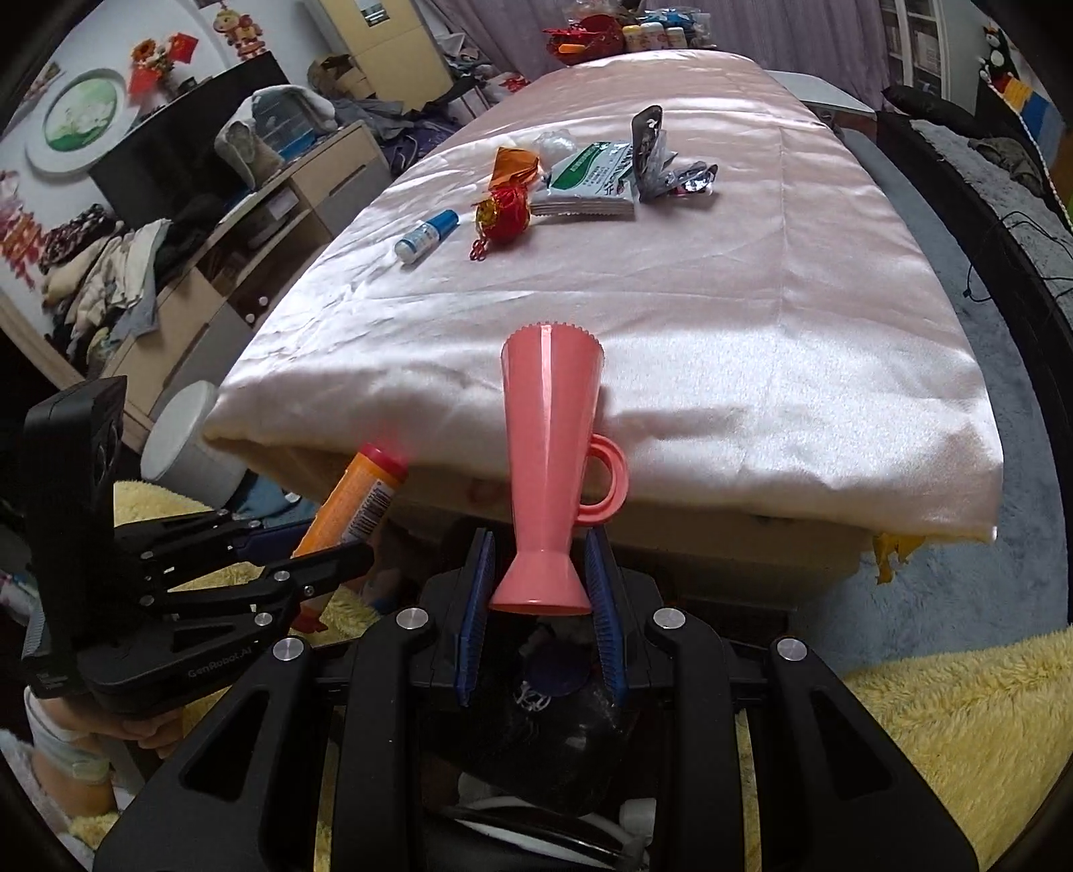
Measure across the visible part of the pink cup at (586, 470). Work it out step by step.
True span ~ 3.7 cm
Opposite edges: (510, 467), (628, 473)
Span in the image = sqrt((628 - 510)**2 + (473 - 467)**2) = 118 px
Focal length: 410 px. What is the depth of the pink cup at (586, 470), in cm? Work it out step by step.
Depth = focal length * true span / span in the image = 410 * 3.7 / 118 = 12.9 cm
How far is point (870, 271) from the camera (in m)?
0.14
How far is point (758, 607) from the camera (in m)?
0.38
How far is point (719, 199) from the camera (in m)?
0.20
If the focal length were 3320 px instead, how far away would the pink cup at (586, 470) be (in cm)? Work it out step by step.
Depth = focal length * true span / span in the image = 3320 * 3.7 / 118 = 104.1 cm
